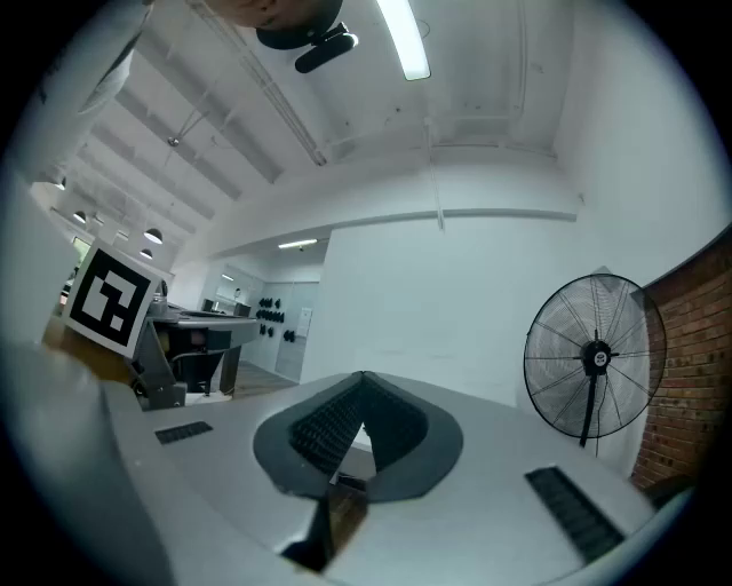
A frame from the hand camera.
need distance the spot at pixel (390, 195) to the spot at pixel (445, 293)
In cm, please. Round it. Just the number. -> 112
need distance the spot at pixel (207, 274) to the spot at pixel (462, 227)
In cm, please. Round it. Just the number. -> 589
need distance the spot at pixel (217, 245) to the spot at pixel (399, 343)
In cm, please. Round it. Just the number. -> 439
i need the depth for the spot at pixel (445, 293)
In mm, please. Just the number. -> 1127
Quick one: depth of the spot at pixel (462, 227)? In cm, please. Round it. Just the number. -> 125
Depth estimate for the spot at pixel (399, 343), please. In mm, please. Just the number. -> 1118
